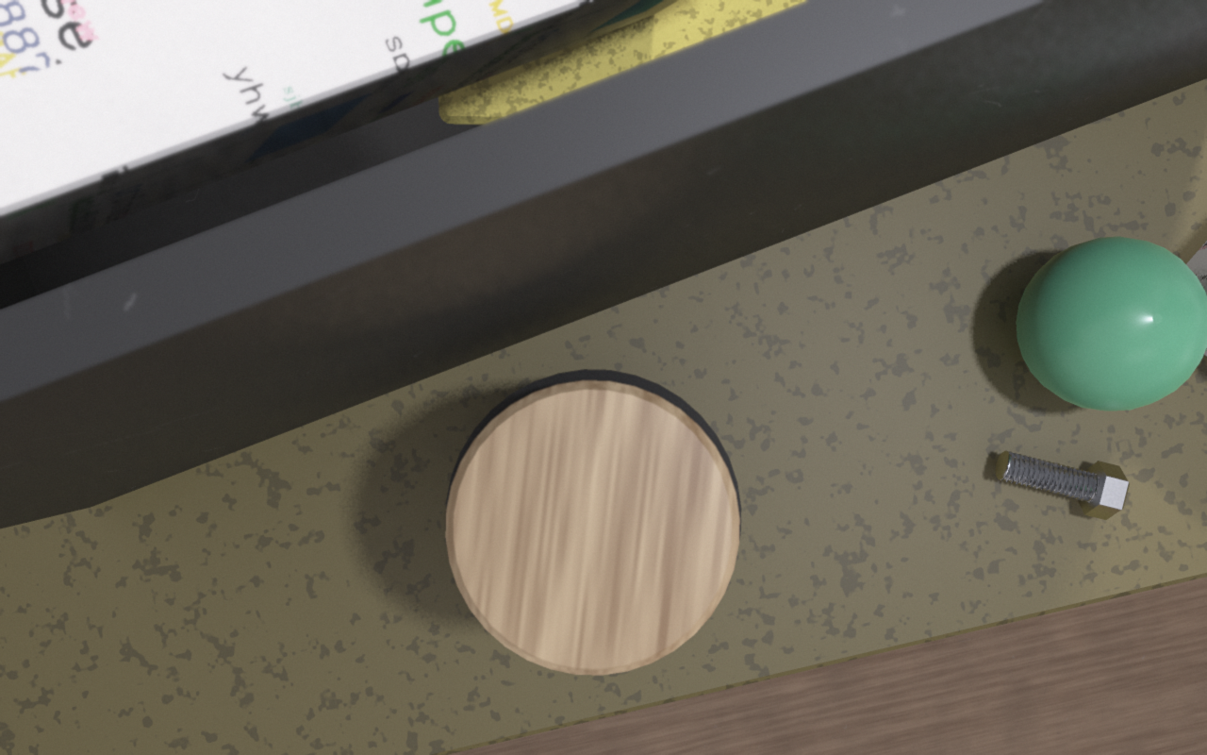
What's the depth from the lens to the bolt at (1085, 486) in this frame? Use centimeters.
Approx. 32.4 centimetres
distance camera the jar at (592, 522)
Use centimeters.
Approx. 22.5 centimetres
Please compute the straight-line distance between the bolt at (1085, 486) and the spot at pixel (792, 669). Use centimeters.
Approx. 11.0 centimetres
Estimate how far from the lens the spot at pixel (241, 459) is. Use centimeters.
Approx. 33.6 centimetres
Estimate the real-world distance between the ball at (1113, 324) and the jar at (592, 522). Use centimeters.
Approx. 16.4 centimetres
